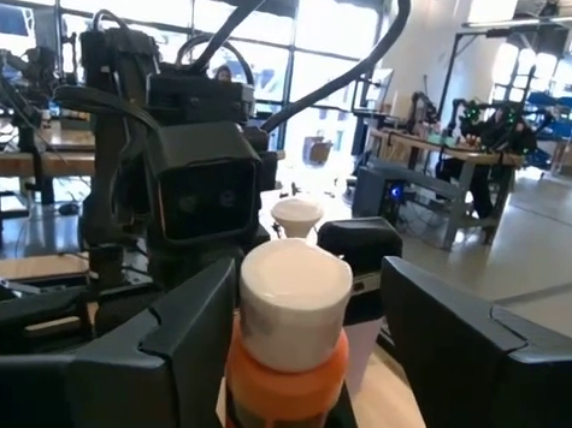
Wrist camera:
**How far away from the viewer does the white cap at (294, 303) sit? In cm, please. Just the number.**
8.5

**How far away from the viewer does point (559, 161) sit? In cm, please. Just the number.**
537.7

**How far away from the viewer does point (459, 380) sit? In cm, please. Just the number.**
7.0

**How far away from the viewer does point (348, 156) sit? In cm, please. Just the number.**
514.5

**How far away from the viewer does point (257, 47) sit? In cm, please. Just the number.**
469.2

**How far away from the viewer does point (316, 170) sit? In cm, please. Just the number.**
514.2

